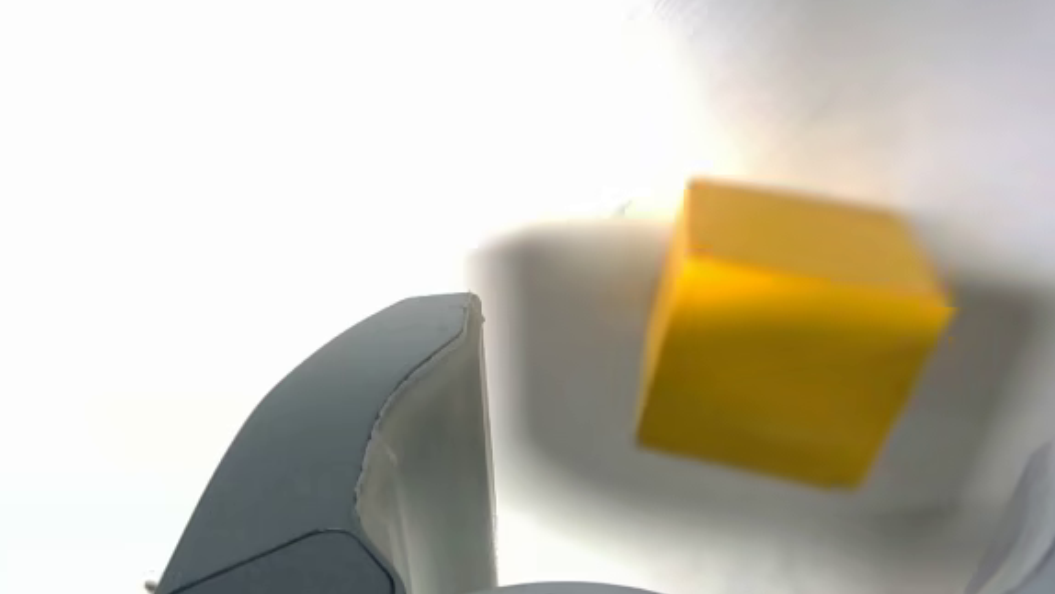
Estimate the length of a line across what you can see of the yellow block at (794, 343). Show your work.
Real size ≈ 5.2 cm
Endpoints: (766, 472), (826, 203)
Apparent size = √((826 - 766)² + (472 - 203)²) = 276 px
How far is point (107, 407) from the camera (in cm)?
23.2
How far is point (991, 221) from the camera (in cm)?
13.5
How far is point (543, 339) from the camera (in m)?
0.175
